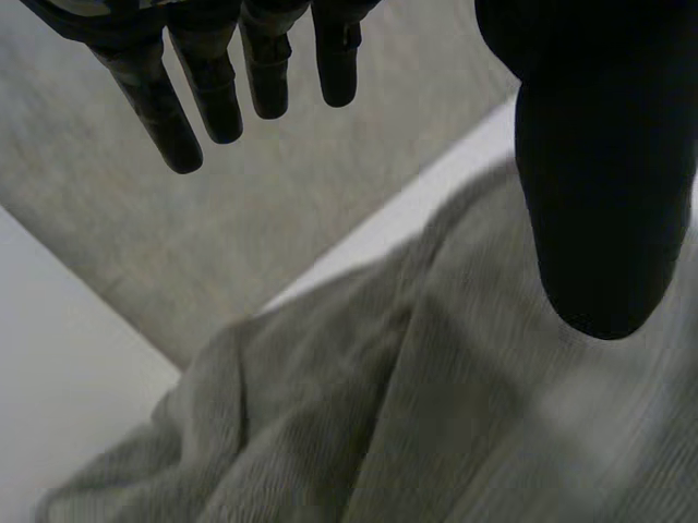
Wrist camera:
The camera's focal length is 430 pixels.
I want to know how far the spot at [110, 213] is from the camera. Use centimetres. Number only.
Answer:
47.5
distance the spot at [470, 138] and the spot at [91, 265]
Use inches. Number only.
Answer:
19.1
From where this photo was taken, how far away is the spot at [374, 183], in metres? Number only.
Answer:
0.555
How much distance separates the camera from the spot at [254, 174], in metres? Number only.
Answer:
0.511
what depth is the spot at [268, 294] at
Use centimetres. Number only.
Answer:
54.3
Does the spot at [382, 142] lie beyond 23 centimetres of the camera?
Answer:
yes
